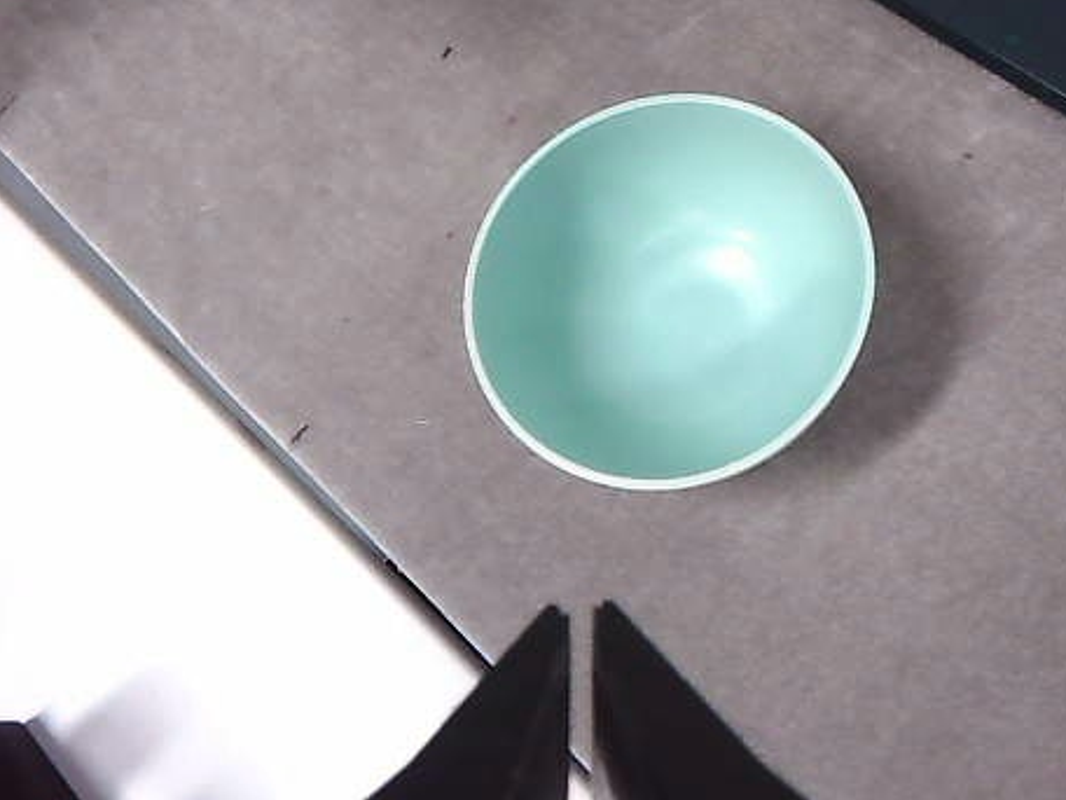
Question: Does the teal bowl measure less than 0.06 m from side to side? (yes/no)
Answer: No.

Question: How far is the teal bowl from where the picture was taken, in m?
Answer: 0.361 m.

